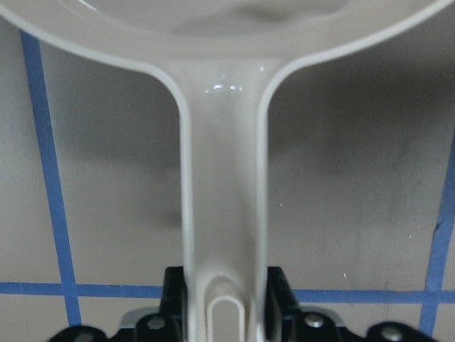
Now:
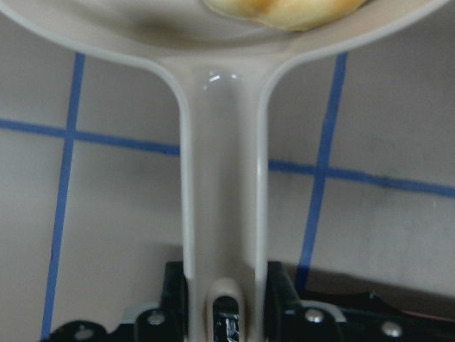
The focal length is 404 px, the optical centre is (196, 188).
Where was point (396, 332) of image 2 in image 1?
on the gripper
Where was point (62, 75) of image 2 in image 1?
[37, 217]
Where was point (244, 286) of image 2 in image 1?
moved
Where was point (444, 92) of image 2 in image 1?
out of view
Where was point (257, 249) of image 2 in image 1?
moved
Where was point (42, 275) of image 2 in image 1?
out of view
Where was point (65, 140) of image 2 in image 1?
[66, 298]
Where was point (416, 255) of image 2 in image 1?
out of view
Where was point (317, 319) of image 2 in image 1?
on the gripper
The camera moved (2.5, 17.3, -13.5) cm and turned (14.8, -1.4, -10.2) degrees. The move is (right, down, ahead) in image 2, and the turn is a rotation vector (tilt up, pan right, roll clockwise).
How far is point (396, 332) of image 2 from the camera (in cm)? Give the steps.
Same point in image 1: it moves with the camera, so can't triangulate
Depth ~ 10.2 cm
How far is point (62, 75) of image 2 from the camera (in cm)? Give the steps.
Same point in image 1: (37, 217)
Lens distortion: small
Without the rotation = (37, 217) rotated by (-14.8, 1.4, 10.2) degrees = (29, 295)
Disparity in y = 295 - 75 = 220 px
Pixels from centre = 295 - 188 = 107 px
Depth = (focal length * move down - pixels from centre * move ahead) / disparity = (404 * 17.3 - 107 * (-13.5)) / 220 = (6989.2 - (-1444.5)) / 220 = 8433.7 / 220 = 38.3 cm
